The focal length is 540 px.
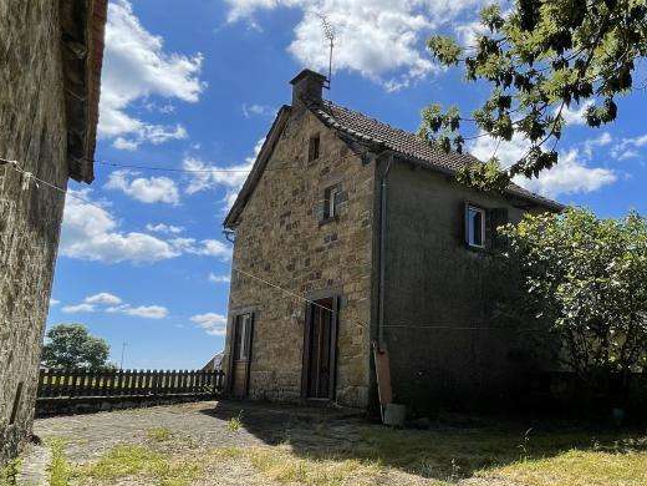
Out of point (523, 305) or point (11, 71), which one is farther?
point (523, 305)

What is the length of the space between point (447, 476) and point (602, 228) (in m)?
6.64

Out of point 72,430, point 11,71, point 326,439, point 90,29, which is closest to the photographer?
point 11,71

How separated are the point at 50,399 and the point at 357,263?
706cm

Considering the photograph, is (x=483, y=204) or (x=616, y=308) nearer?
(x=616, y=308)

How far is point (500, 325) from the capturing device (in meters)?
12.1

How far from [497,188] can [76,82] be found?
4741mm

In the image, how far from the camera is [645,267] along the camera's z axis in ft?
30.0

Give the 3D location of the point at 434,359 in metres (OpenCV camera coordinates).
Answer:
(2.45, 2.49, 11.26)

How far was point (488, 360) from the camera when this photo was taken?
11944mm

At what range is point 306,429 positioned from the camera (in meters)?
9.27

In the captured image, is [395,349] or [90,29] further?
[395,349]

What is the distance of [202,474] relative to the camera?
662 cm

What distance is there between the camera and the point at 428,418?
33.2 feet

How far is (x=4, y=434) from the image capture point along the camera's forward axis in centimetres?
582

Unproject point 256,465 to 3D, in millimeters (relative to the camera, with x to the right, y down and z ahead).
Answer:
(-693, 2686, 6860)

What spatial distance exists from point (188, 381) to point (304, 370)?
4.64 m

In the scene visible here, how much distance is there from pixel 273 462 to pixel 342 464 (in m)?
0.83

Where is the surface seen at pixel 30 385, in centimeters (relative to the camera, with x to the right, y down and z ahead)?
(-353, 185, 803)

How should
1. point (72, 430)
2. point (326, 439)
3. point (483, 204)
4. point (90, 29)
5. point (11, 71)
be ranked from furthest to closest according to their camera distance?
point (483, 204) > point (72, 430) > point (326, 439) > point (90, 29) > point (11, 71)

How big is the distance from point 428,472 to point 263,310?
9.32 meters

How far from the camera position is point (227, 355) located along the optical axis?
16.3 meters

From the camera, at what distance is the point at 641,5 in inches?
159
